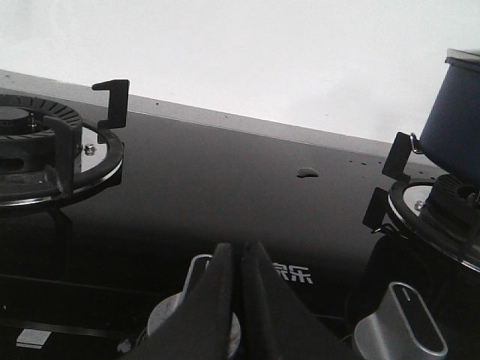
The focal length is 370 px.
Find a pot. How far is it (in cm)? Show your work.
Position in the image: (457, 120)
Endpoints: (449, 50), (449, 171)
Size in pixels = 171 - 50 = 121 px
Physical size: about 10.5 cm
Distance = focal length * physical size / size in pixels = 370 * 10.5 / 121 = 32.1 cm
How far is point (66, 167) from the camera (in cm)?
24.9
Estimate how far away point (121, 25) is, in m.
0.513
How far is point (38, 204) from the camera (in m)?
0.262
